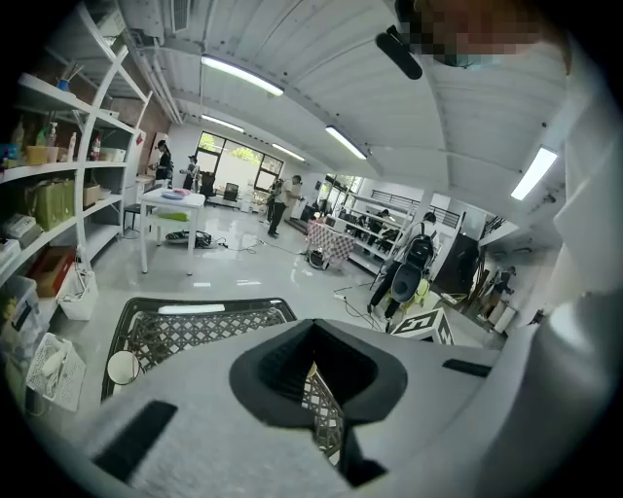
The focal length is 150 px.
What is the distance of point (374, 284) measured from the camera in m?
2.975

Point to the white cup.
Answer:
[123, 366]

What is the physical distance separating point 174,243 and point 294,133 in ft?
12.629

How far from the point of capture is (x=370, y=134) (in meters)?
2.412

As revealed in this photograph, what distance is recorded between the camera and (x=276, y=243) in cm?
335.7

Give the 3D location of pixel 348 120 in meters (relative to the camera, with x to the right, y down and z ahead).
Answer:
(0.684, -2.424, 2.224)

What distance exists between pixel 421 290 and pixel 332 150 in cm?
406.5

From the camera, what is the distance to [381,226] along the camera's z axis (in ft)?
12.714

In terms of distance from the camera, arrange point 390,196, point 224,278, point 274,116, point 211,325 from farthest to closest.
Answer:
point 390,196 → point 274,116 → point 224,278 → point 211,325

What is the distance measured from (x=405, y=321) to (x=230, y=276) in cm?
187.8

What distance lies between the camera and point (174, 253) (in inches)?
60.00

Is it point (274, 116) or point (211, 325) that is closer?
point (211, 325)

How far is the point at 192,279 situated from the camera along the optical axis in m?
1.311

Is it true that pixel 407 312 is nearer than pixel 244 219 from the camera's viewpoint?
Yes

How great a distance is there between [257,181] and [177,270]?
4.668 m

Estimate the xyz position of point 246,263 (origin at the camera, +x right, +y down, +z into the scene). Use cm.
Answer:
(-97.9, 23.5, 209.2)

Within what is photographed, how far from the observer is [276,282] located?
6.325 ft

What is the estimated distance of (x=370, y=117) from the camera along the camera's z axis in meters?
1.908
